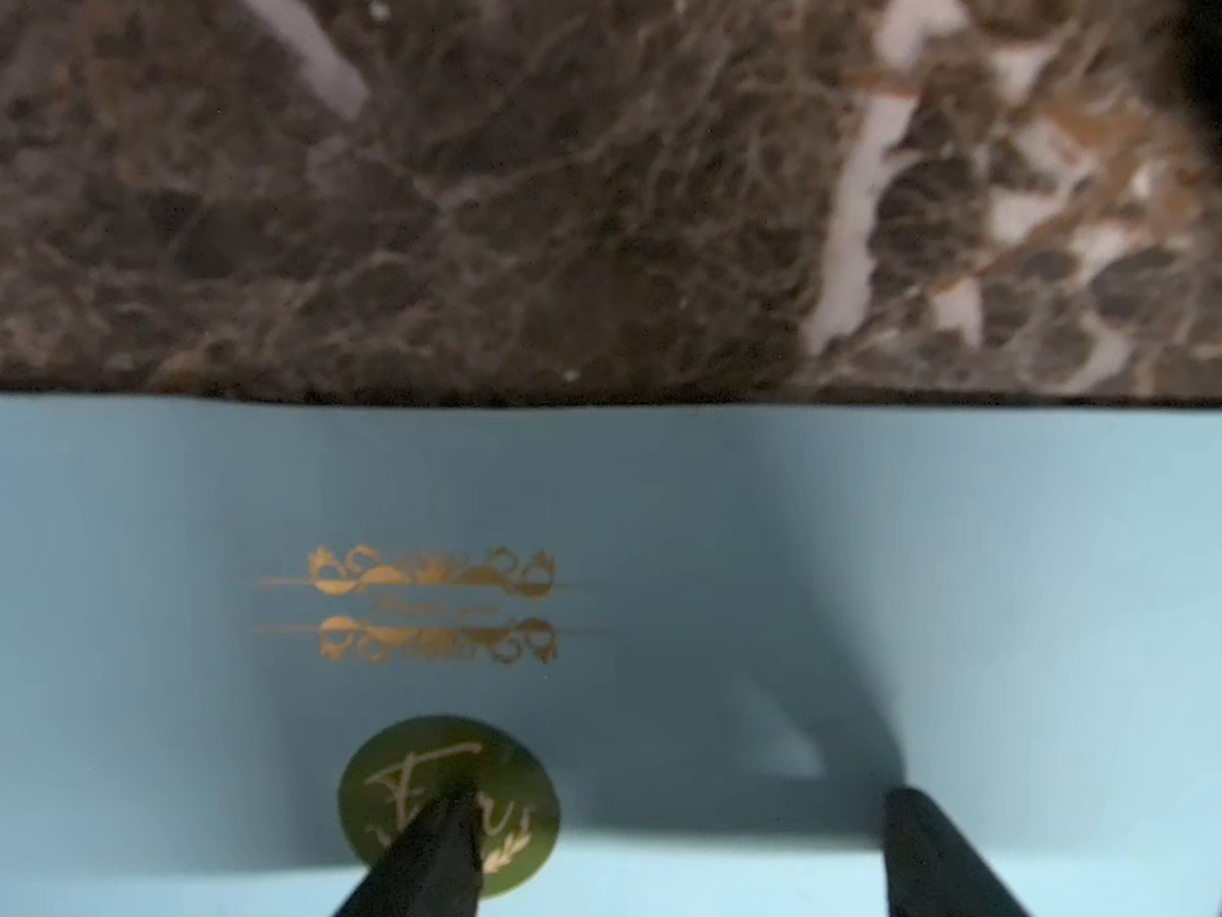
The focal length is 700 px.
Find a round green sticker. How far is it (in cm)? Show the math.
Position in the image: (398, 790)
Endpoints: (344, 771), (558, 830)
Span in the image = √((558 − 344)² + (830 − 771)²) = 222 px
Real span ≈ 2.9 cm
Depth = focal length × real span ÷ span in the image = 700 × 2.9 ÷ 222 = 9.1 cm
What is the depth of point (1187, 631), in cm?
8.7
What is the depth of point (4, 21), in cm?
6.7
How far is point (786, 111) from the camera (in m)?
0.07
